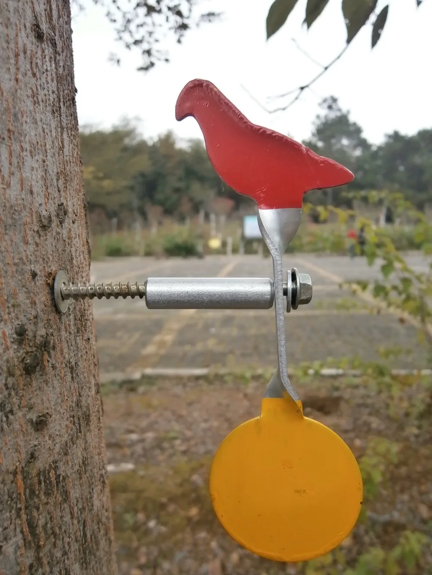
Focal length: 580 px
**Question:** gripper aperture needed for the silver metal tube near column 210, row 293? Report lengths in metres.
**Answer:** roughly 0.012 metres

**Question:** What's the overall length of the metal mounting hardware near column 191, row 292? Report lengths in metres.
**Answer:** That's around 0.101 metres.

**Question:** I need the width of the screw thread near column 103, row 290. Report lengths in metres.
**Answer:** Approximately 0.006 metres.

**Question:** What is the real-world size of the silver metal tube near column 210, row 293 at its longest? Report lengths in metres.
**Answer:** My estimate is 0.050 metres.

